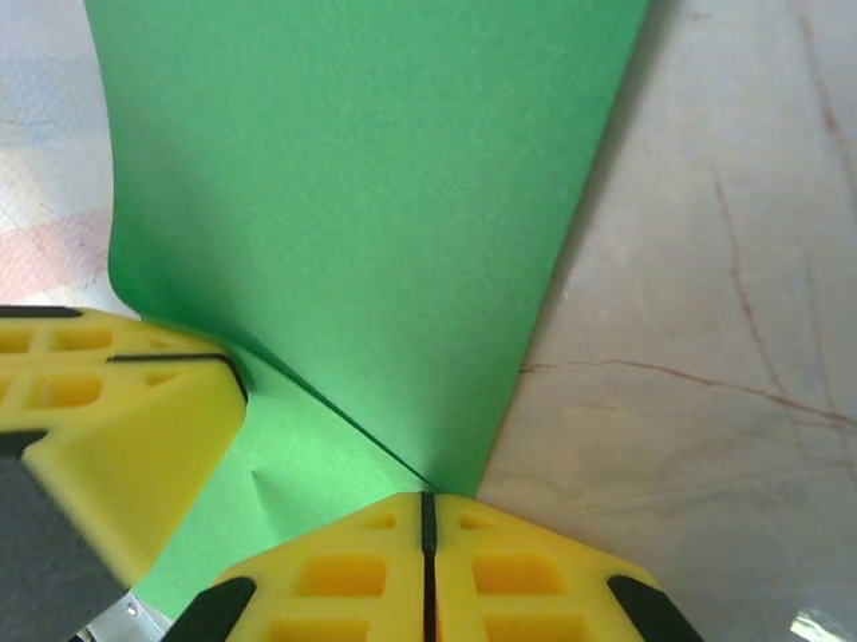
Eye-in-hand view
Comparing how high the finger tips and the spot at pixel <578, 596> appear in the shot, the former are higher.
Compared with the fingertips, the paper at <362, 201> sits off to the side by 1 cm left.
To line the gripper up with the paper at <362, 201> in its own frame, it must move 6 cm up.
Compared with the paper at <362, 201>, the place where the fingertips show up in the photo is lower.
